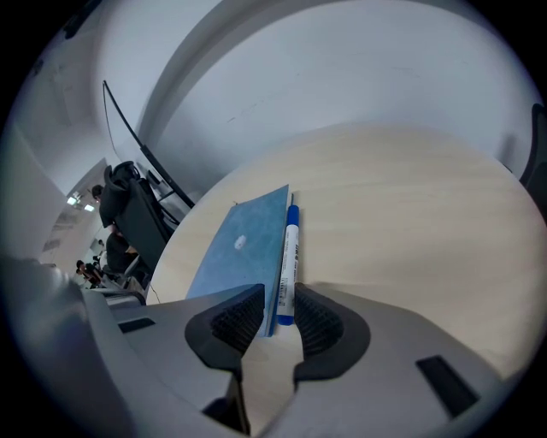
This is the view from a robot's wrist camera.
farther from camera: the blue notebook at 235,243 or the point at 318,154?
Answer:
point at 318,154
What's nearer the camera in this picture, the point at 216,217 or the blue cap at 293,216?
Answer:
blue cap at 293,216
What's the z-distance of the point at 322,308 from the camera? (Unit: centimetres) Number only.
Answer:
6.7
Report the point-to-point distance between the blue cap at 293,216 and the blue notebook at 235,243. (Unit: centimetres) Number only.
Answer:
9.9
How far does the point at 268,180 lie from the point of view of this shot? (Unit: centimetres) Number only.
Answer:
32.9
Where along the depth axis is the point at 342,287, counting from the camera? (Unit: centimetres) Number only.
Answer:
10.4
